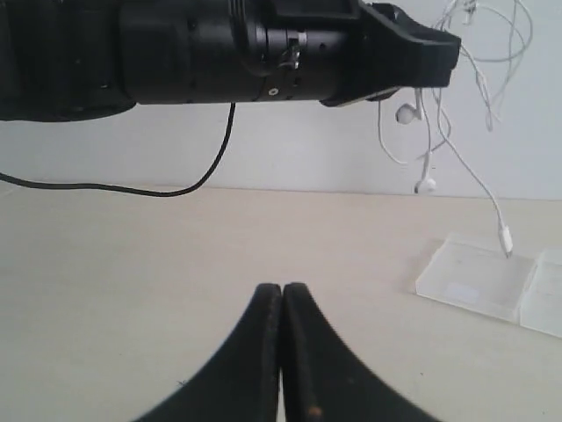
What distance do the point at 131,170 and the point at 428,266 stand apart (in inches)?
24.04

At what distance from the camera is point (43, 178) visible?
39.13 inches

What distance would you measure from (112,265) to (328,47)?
19.30 inches

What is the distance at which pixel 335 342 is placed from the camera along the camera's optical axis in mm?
85

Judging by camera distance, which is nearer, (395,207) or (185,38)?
(185,38)

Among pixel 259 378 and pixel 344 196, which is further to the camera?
pixel 344 196

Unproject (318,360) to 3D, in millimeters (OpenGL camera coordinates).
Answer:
(7, -30, -78)

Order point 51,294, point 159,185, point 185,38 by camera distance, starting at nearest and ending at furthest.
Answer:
point 185,38 < point 51,294 < point 159,185

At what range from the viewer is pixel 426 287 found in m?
0.443

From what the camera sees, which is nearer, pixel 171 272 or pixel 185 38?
pixel 185 38

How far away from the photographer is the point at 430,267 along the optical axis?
0.470 meters

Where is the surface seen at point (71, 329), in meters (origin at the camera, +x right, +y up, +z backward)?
(-0.232, -0.150, -0.486)

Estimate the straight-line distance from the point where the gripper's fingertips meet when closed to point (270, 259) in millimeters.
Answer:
426

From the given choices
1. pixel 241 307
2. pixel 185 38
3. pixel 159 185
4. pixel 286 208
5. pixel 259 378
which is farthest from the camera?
pixel 159 185

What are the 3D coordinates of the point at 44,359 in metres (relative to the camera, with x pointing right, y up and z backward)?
(-0.243, -0.170, -0.451)

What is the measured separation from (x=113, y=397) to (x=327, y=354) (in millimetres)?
379

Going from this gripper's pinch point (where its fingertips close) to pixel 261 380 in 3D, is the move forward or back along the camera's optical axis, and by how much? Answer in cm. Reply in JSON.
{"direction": "back", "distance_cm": 4.8}

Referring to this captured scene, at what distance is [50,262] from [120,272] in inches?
5.22

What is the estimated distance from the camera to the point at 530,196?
22.17 inches

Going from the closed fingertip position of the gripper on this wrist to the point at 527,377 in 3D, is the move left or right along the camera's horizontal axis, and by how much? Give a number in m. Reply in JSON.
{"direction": "right", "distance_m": 0.192}

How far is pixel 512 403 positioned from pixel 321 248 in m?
0.268

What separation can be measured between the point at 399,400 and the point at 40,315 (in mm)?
555

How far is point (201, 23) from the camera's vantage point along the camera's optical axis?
0.193 metres

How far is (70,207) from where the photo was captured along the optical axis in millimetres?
807

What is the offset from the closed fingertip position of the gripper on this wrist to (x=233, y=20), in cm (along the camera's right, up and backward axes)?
(-2.0, 10.9, -7.4)

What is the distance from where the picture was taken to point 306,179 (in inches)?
27.35

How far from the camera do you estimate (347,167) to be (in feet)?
2.143
